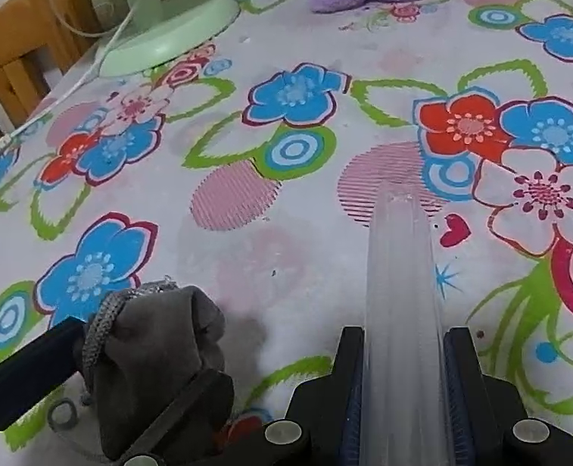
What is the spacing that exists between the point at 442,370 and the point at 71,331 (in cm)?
12.4

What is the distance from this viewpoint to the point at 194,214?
0.26 m

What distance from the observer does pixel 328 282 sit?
0.20 meters

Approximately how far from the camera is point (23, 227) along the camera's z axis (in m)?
0.30

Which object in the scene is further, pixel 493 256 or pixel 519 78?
pixel 519 78

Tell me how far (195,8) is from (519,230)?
41.3 cm

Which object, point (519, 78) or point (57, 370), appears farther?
point (519, 78)

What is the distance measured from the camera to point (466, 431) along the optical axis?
0.248 ft

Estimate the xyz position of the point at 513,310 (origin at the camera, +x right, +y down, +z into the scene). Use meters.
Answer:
(0.088, 0.031, 0.165)

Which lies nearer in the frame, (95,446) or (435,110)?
(95,446)

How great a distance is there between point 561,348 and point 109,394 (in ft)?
0.53

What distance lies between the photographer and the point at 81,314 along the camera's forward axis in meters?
0.23

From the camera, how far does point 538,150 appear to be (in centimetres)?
21.9

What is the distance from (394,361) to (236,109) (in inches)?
10.05

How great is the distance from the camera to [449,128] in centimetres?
24.8

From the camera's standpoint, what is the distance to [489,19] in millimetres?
335

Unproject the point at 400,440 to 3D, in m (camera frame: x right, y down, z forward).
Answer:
(0.021, 0.043, 0.087)

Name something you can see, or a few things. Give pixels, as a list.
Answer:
- clear plastic bag (405, 358)
